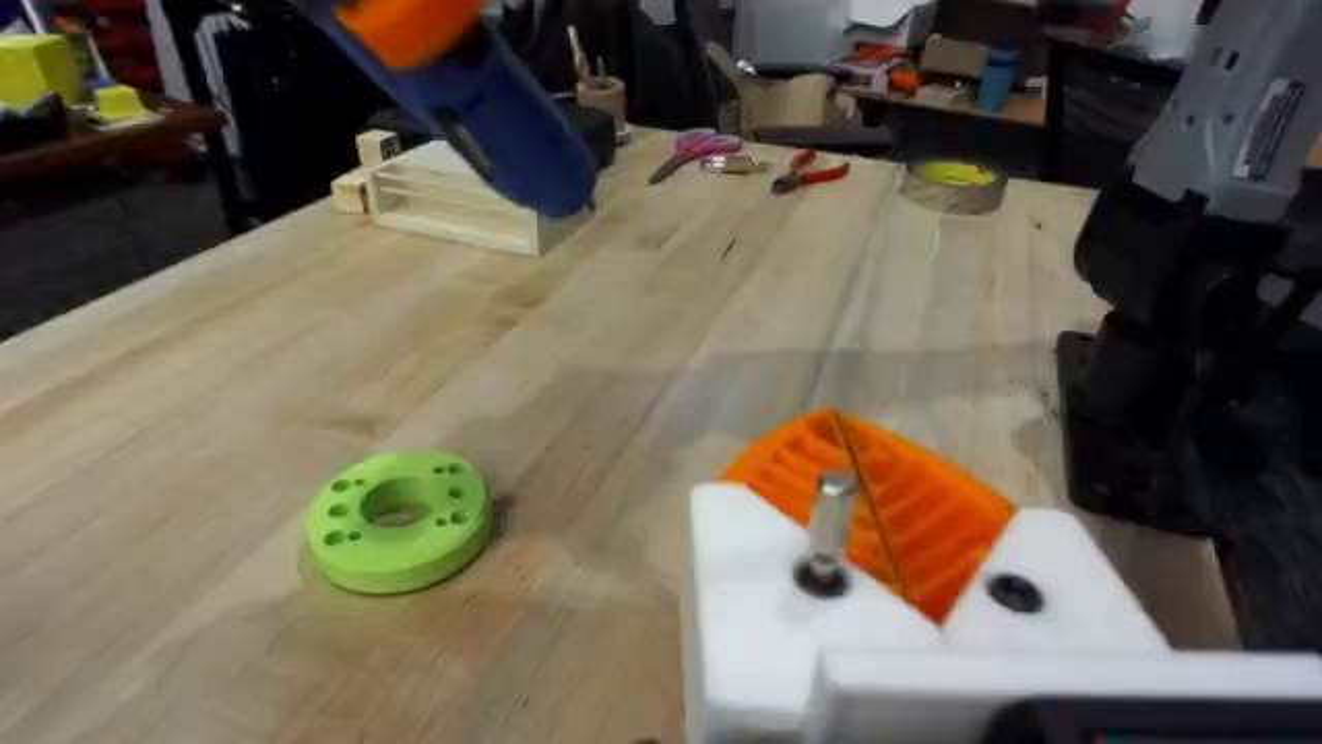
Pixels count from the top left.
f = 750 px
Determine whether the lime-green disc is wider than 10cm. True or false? False.
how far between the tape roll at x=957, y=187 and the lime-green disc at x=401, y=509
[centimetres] ~63.9cm.
